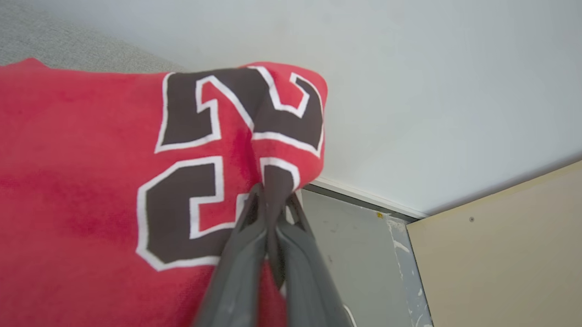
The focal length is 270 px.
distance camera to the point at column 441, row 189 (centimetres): 79.0
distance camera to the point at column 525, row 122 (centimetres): 58.0
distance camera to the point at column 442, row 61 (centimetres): 45.2
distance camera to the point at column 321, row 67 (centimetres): 44.1
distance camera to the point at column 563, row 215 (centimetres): 59.4
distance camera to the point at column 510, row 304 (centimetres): 59.6
